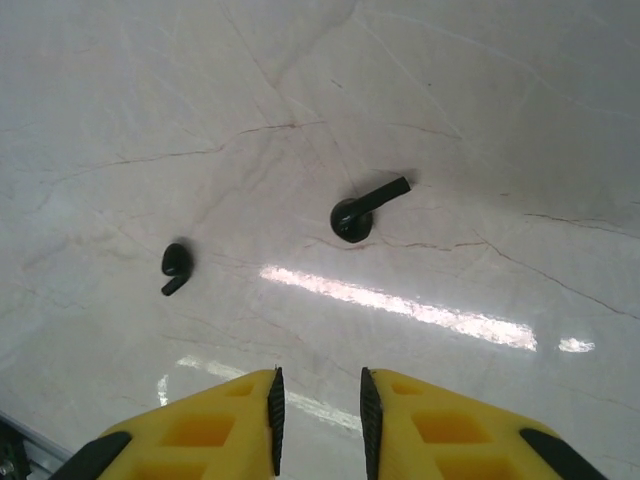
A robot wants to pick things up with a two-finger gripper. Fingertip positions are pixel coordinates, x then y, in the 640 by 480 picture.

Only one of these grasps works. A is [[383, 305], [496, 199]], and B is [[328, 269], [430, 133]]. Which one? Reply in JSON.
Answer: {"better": "B", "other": "misses"}

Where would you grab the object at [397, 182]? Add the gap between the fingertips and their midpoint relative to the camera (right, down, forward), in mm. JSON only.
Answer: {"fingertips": [[331, 168], [407, 239]], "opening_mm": 38, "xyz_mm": [20, -14, 145]}

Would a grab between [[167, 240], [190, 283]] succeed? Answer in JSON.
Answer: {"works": false, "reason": "slips"}

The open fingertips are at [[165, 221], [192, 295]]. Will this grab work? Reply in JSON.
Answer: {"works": false, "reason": "slips"}

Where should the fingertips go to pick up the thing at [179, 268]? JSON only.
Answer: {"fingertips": [[135, 252], [227, 284]]}

